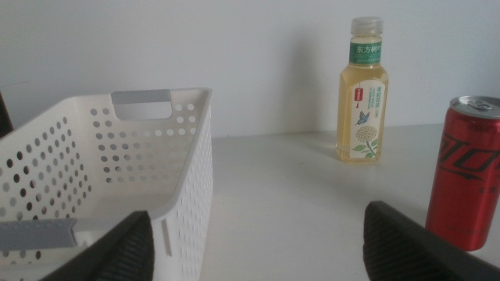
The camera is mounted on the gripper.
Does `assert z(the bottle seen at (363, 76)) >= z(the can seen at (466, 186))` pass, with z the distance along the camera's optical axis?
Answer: yes
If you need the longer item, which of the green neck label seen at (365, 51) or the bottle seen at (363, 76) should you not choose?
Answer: the green neck label
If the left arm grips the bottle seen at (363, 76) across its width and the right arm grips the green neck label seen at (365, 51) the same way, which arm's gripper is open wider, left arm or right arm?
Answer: left arm
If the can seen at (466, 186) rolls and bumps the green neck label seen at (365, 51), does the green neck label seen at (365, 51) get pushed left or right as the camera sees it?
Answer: left
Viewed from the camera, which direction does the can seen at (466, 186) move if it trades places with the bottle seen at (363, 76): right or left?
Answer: left
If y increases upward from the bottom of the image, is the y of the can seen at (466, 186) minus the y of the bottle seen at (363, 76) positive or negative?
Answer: negative
